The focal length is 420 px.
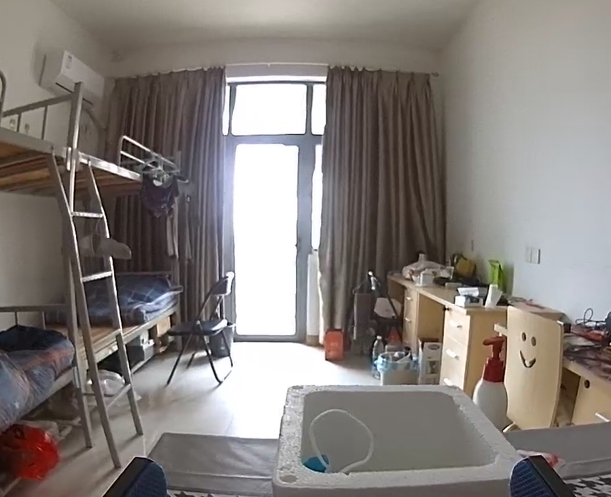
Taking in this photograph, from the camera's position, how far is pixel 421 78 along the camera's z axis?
12.831 feet

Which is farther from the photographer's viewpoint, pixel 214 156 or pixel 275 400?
pixel 214 156

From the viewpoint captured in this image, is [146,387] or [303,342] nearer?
[146,387]

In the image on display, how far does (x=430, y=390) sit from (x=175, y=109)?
4.054m

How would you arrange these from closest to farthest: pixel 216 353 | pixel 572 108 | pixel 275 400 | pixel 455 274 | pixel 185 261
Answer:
pixel 572 108 → pixel 275 400 → pixel 455 274 → pixel 216 353 → pixel 185 261

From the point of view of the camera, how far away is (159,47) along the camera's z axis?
387.0 centimetres

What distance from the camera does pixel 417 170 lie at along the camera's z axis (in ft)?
12.818

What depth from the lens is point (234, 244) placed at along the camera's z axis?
404.8 centimetres

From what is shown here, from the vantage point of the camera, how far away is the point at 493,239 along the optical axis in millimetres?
2828

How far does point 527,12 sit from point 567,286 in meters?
1.805

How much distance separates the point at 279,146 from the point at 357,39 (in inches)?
54.01

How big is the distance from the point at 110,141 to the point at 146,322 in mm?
2066

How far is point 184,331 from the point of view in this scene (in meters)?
2.967

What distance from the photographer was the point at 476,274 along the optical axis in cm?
307.6

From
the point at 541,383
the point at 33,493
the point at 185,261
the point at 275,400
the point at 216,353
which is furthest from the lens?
the point at 185,261

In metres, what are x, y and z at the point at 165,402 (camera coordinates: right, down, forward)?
(-0.922, 0.953, 2.473)

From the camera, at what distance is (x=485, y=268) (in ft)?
9.651

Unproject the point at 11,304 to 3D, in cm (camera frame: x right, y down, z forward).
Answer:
(-214.7, 27.5, 249.0)

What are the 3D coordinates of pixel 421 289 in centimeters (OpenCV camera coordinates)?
(74.6, 25.4, 261.0)

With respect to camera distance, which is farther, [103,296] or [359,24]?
[359,24]

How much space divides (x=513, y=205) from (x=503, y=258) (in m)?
0.380

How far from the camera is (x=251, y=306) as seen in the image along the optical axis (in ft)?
13.370

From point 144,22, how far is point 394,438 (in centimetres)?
413.5
